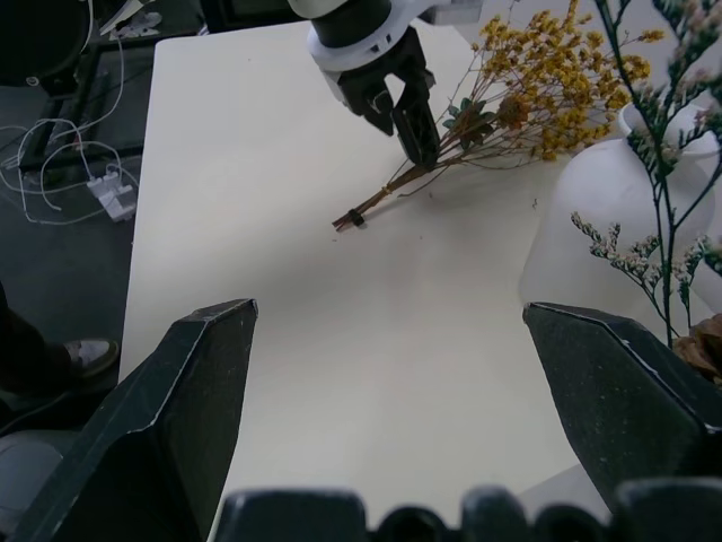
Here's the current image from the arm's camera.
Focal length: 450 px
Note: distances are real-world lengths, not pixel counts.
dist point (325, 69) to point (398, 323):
173 millimetres
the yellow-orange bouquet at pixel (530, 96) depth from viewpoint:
358 millimetres
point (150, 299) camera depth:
330 millimetres
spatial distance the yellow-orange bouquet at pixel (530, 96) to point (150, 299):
336 millimetres
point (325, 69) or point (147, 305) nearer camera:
point (325, 69)
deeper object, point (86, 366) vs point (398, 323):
point (86, 366)
